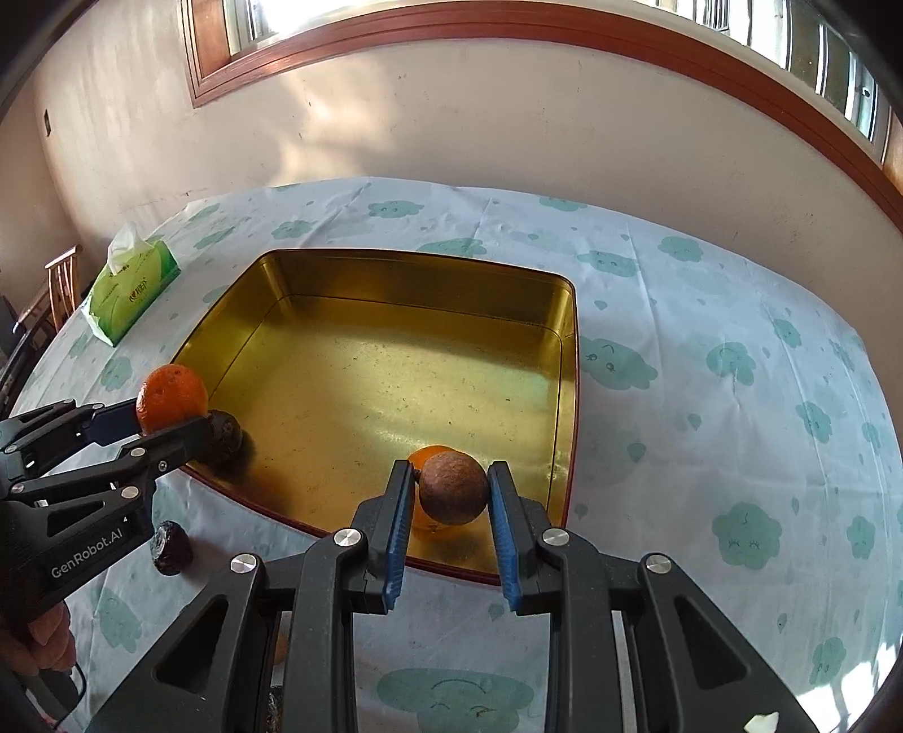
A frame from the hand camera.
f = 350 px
Looking from the camera, should the label 'the brown ball fruit at pixel [455, 488] is on the right of the dark wrinkled fruit at pixel [226, 432]' be rejected? -> No.
To bring the dark wrinkled fruit at pixel [226, 432] horizontally closer to the brown ball fruit at pixel [455, 488], is moving it rightward in the image the wrong way? -> No.
If something moved straight from the lens to each object at the same pace, which trip, to the dark wrinkled fruit at pixel [226, 432] or the brown ball fruit at pixel [455, 488], would be slower? -> The dark wrinkled fruit.
